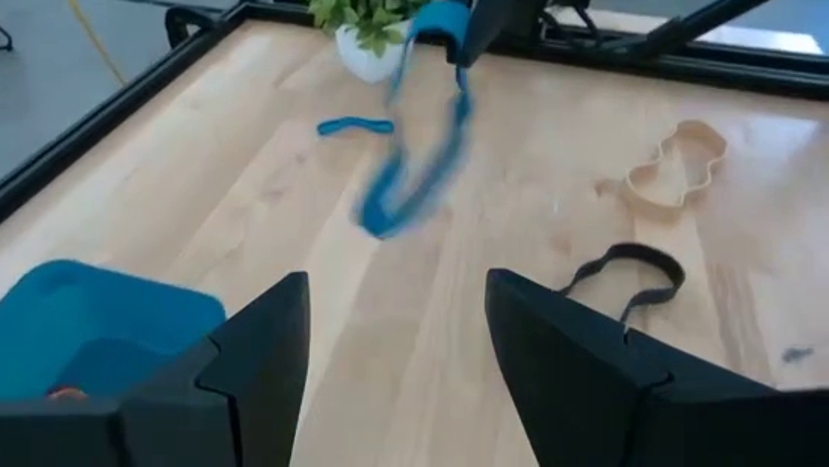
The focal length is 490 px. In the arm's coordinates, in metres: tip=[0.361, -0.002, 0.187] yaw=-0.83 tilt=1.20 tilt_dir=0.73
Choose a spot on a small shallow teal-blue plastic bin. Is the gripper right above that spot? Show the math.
Small shallow teal-blue plastic bin: at (89, 325)
Spot straight below the gripper: below the image
Offset right in the image ≈ -0.172 m
Offset up in the image ≈ 0.110 m
Image right, in the arm's axes = (cos(yaw), sin(yaw)) = (cos(-0.83), sin(-0.83)) = (0.675, -0.738)
Image up, in the arm's axes = (-sin(yaw), cos(yaw)) = (0.738, 0.675)
Move = offset right × image right + offset up × image up = -0.172 × (0.675, -0.738) + 0.110 × (0.738, 0.675) = (-0.035, 0.201) m
Goal = tip + move = (0.361, -0.002) + (-0.035, 0.201) = (0.326, 0.199) m
Distance to move = √((-0.035)² + 0.201²) = 0.204 m
Lined up (within 0.02 m)? 0.204 ≥ 0.02, so no
